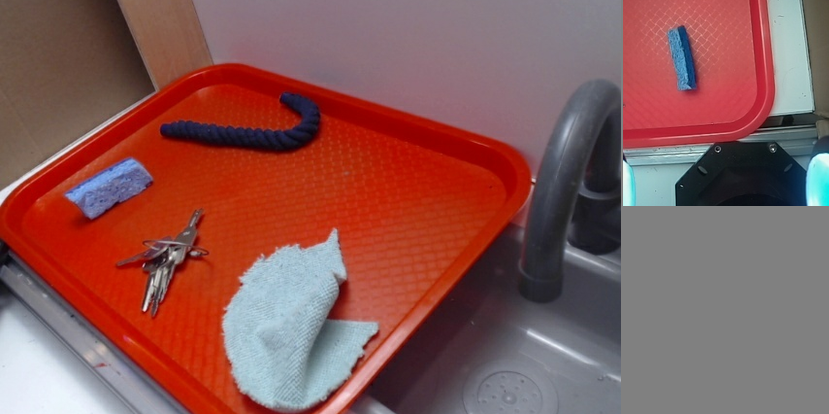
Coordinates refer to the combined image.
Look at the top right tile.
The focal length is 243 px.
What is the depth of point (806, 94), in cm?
28.9
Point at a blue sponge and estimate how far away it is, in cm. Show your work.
Location: (682, 58)
Endpoints: (676, 27), (689, 89)
Size in the image = sqrt((689 - 676)^2 + (89 - 27)^2) = 63 px
Physical size ≈ 7.3 cm
Distance from the camera = focal length * physical size / size in the image = 243 * 7.3 / 63 = 28.2 cm
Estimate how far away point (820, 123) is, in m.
0.273
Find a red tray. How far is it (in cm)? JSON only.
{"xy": [762, 39], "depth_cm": 28.0}
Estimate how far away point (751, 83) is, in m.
0.288
